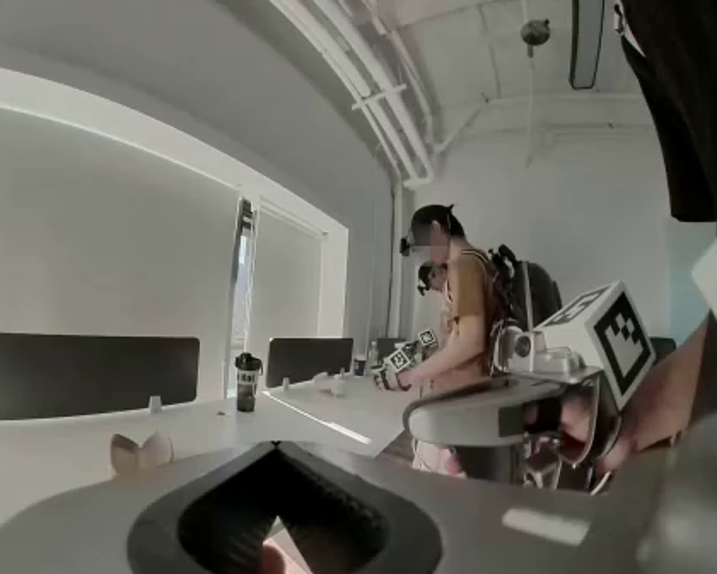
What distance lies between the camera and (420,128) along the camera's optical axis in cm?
266.9

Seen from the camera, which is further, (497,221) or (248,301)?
(497,221)

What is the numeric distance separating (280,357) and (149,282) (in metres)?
0.64

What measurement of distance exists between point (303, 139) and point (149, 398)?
5.245 feet

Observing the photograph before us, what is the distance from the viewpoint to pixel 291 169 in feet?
4.48

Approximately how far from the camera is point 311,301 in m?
1.69

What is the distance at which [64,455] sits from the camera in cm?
23.4

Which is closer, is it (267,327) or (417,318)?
(267,327)

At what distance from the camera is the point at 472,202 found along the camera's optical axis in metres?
2.84

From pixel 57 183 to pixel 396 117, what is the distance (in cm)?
245.4

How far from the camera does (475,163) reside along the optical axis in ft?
9.44

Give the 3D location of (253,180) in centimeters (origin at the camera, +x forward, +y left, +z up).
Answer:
(113.9, 47.6, 53.0)

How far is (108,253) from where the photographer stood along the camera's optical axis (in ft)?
1.95

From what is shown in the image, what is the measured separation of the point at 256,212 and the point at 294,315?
2.105ft

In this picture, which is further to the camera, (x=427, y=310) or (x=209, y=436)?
(x=427, y=310)

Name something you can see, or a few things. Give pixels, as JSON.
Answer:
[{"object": "glasses case", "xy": [142, 455]}]

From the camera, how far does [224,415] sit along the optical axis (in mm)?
668

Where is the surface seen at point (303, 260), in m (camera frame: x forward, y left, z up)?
(1.634, 0.348, 0.175)
